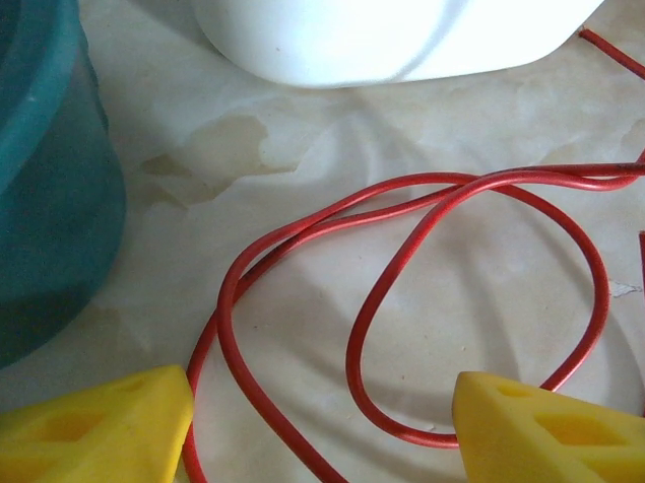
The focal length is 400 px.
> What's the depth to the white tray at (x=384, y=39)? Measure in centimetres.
About 11.1 centimetres.
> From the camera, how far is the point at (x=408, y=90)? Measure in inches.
About 5.6 inches.
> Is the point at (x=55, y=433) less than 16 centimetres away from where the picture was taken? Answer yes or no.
Yes.
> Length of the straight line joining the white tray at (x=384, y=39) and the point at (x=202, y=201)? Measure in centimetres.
About 6.9 centimetres.
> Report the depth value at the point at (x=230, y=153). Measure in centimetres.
About 12.4 centimetres.
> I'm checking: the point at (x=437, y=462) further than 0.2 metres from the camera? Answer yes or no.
No.
